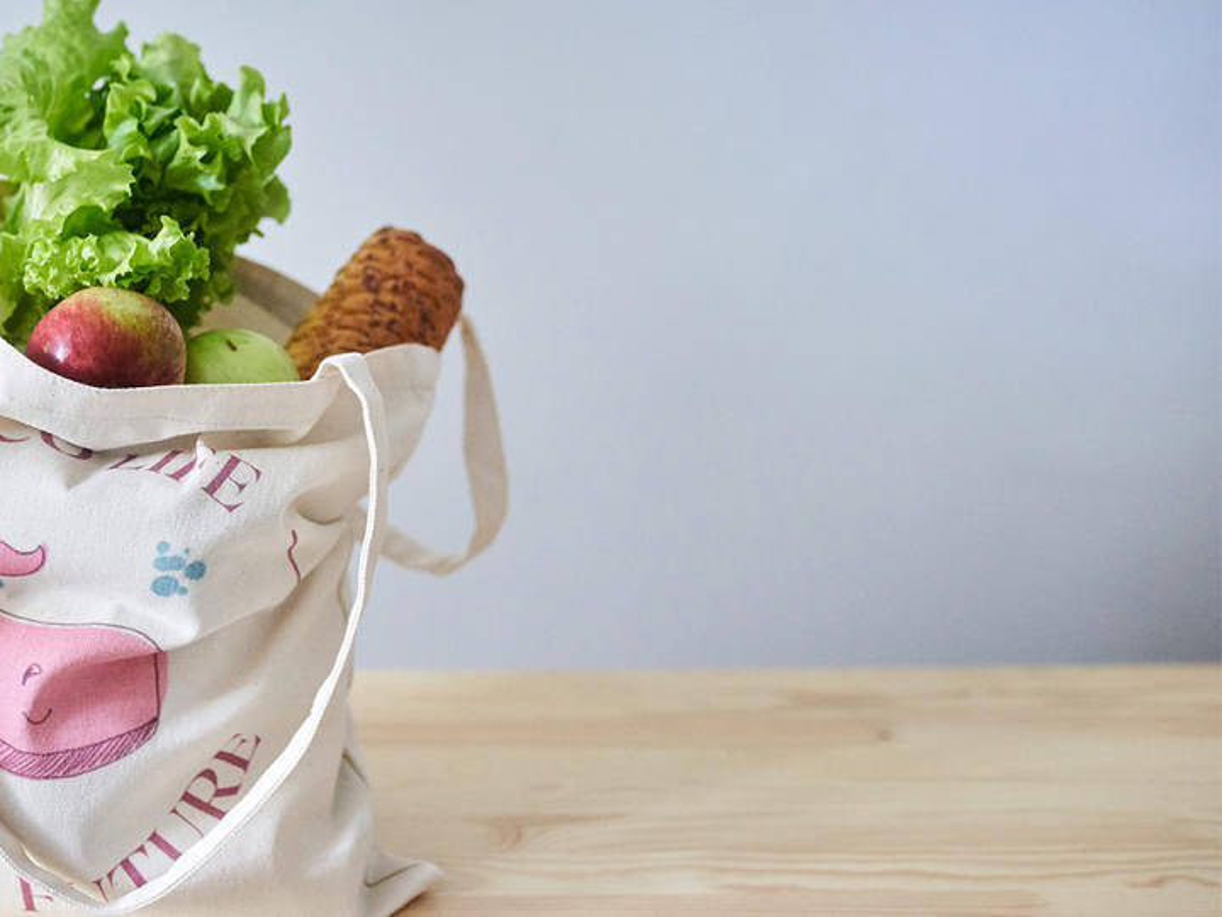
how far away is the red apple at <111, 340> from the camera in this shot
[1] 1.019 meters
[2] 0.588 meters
1
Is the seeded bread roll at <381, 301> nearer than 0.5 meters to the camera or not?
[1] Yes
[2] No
2
